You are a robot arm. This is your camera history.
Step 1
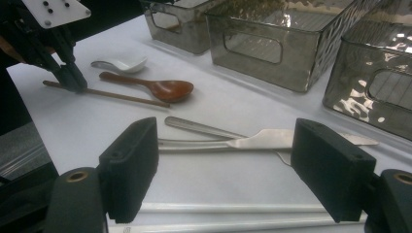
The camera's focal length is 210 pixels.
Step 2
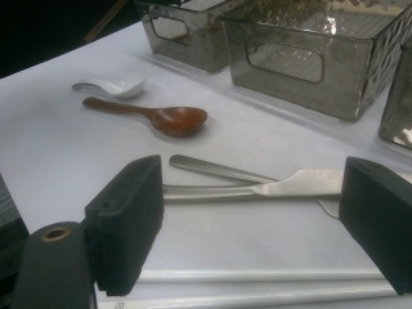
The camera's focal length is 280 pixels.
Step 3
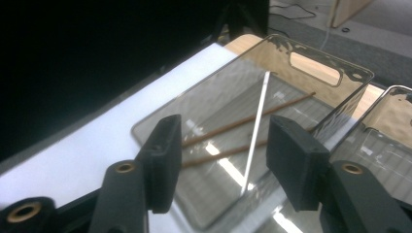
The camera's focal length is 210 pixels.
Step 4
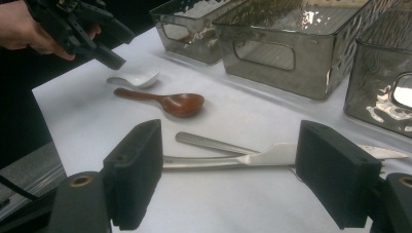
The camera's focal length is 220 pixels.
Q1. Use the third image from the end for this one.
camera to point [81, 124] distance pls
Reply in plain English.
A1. Point [81, 124] lies at roughly 33.3 cm from the camera.

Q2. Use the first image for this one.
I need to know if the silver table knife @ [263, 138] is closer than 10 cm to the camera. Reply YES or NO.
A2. NO.

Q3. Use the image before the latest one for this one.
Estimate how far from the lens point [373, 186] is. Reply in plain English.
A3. The camera sees point [373, 186] at a depth of 5.8 cm.

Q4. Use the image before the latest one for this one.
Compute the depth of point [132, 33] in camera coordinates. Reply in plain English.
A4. The camera depth at point [132, 33] is 117.5 cm.

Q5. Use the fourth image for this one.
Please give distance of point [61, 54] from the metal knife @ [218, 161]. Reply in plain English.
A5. Straight-line distance, point [61, 54] to the metal knife @ [218, 161]: 28.3 cm.

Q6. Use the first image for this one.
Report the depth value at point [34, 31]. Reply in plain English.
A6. Point [34, 31] is at a depth of 24.8 cm.

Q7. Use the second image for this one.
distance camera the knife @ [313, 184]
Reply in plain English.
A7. The distance between the camera and the knife @ [313, 184] comes out to 19.4 cm.

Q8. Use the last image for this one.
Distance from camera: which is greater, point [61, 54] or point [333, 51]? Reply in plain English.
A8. From the camera's viewpoint, the farther of point [61, 54] and point [333, 51] is point [61, 54].

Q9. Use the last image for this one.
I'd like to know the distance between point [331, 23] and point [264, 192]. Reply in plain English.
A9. The distance separating point [331, 23] and point [264, 192] is roughly 32.4 cm.

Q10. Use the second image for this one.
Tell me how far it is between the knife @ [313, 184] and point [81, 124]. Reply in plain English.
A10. The Euclidean distance from the knife @ [313, 184] to point [81, 124] measures 26.5 cm.

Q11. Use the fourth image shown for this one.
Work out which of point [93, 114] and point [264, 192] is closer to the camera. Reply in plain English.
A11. Of point [93, 114] and point [264, 192], nearest the camera position is point [264, 192].

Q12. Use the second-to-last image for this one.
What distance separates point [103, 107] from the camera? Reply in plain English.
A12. From the lens, point [103, 107] is about 135.9 cm away.

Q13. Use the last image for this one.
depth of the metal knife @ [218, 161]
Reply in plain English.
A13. Seen from the camera, the metal knife @ [218, 161] lies at a depth of 21.4 cm.

